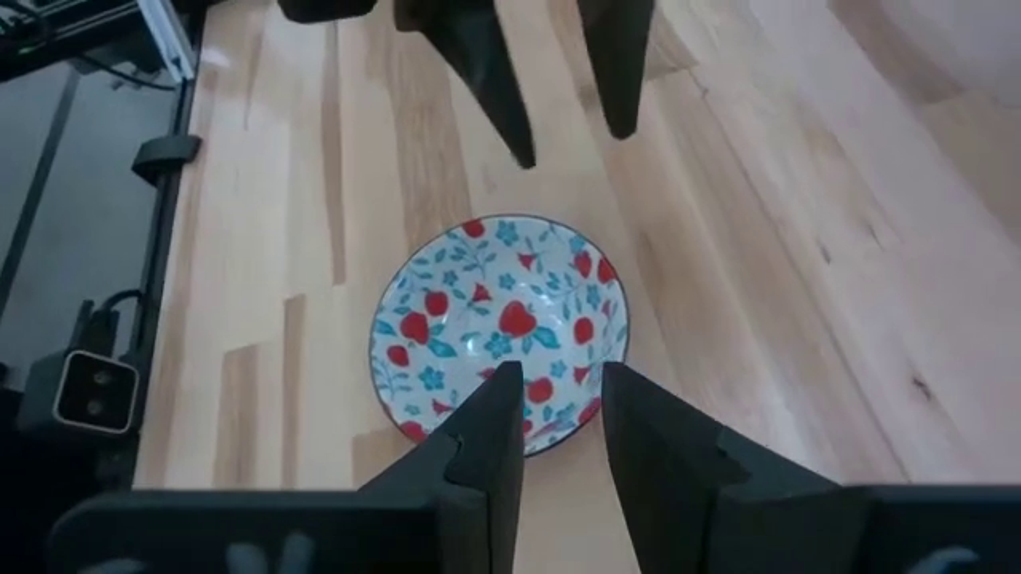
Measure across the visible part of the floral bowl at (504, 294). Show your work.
Actual size ≈ 12.0 cm
Edges: (374, 317), (626, 346)
Size in pixels = √((626 − 374)² + (346 − 317)²) = 254 px
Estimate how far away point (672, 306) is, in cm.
27.7
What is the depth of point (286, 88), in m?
0.437
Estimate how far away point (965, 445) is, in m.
0.220
